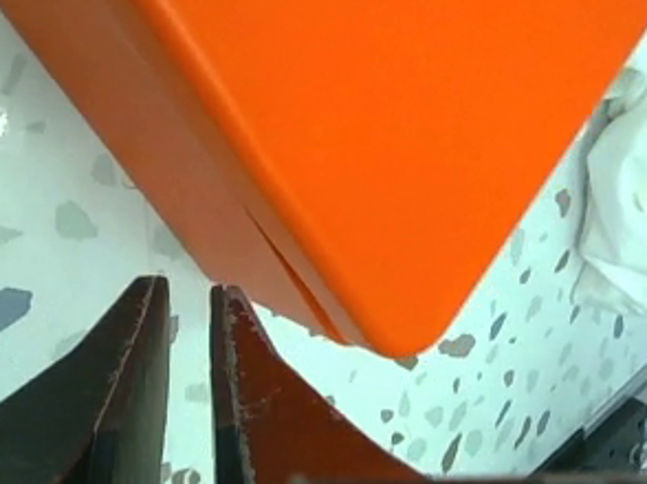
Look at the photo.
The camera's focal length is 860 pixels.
**Question:** closer to camera: the surface at (x=531, y=289) or the surface at (x=634, y=401)?
**Answer:** the surface at (x=531, y=289)

**Question:** distance from the surface at (x=245, y=421) to the surface at (x=590, y=320)?
**Answer:** Somewhere around 0.460 m.

**Question:** Which one is closer up, the surface at (x=245, y=421) or the surface at (x=590, y=320)?
**Answer:** The surface at (x=245, y=421) is closer to the camera.

